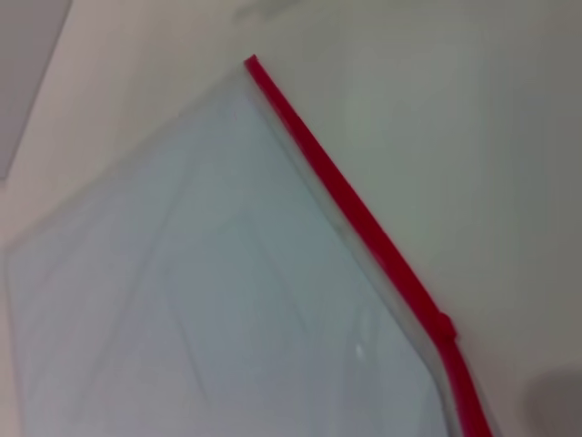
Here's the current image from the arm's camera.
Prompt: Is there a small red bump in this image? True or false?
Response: True.

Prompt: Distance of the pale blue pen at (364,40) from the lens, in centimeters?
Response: There isn't a pale blue pen in this view.

